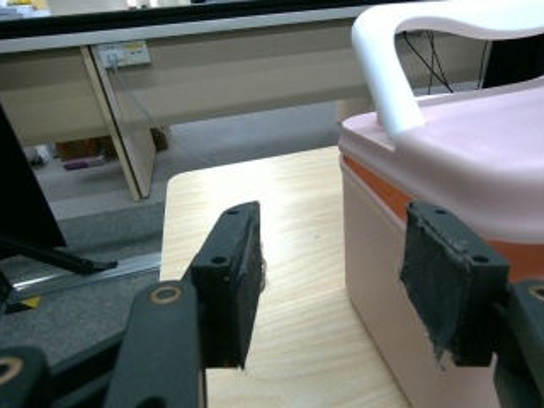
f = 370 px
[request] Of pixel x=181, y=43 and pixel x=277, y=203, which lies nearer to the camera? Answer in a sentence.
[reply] Between pixel x=181, y=43 and pixel x=277, y=203, the lens is nearest to pixel x=277, y=203.
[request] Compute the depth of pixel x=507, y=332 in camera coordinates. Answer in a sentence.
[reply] Seen from the camera, pixel x=507, y=332 lies at a depth of 6.4 cm.
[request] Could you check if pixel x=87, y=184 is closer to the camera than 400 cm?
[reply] Yes
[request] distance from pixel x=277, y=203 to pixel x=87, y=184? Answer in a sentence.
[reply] The distance separating pixel x=277, y=203 and pixel x=87, y=184 is roughly 177.8 cm.
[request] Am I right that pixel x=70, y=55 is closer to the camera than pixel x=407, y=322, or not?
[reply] No
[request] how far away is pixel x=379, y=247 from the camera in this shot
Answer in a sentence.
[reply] From the lens, pixel x=379, y=247 is about 21.2 cm away.
